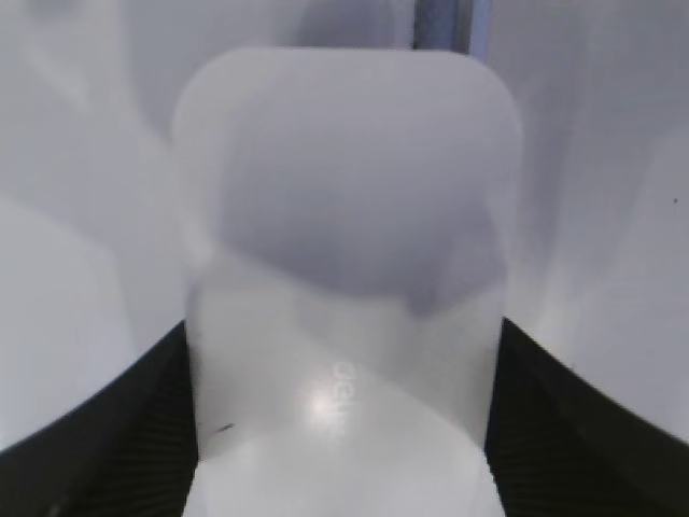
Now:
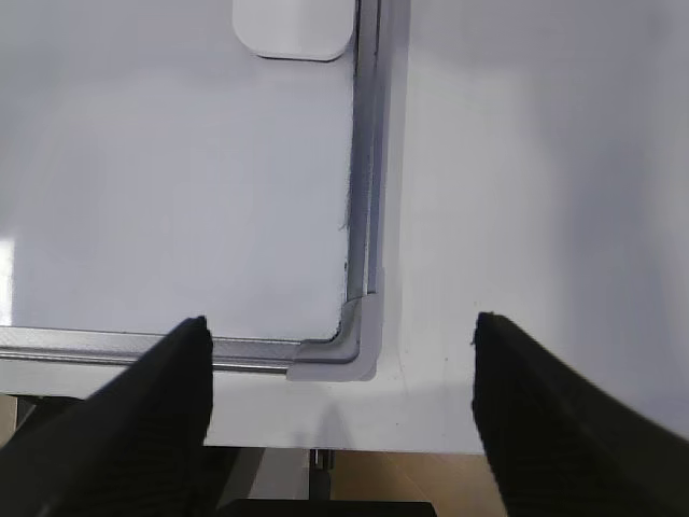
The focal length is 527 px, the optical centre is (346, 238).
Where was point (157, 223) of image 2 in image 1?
out of view
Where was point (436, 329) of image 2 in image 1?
out of view
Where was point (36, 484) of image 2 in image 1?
on the gripper
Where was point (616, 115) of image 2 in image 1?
out of view
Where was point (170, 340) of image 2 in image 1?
on the gripper
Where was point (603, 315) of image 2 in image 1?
out of view
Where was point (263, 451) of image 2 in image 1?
out of view
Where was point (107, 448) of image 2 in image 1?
on the gripper
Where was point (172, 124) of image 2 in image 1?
out of view
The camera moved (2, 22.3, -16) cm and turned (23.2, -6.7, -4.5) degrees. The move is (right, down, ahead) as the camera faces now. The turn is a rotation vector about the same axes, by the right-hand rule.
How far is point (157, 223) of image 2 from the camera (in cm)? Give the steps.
Match in image 1: out of view, so can't triangulate
Depth by eye ≈ 29.8 cm
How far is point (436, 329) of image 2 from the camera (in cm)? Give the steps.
Match in image 1: out of view, so can't triangulate
Depth by eye ≈ 30.4 cm
